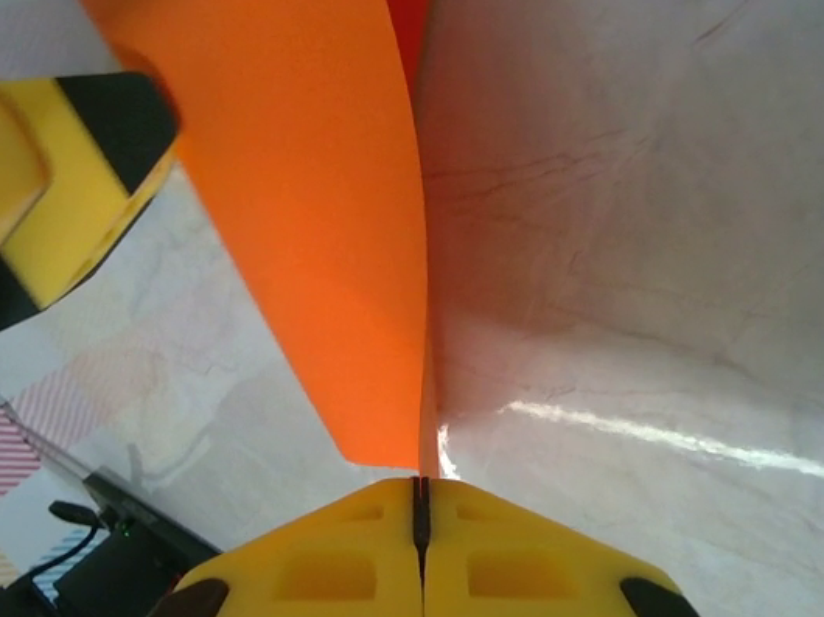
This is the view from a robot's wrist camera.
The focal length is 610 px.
To center the orange sheet at pixel (255, 11) on the tool axis, the gripper moves 1.1 inches left and 2.7 inches up.
The orange sheet at pixel (255, 11) lies ahead of the gripper tips, along the gripper axis, by 1.8 inches.
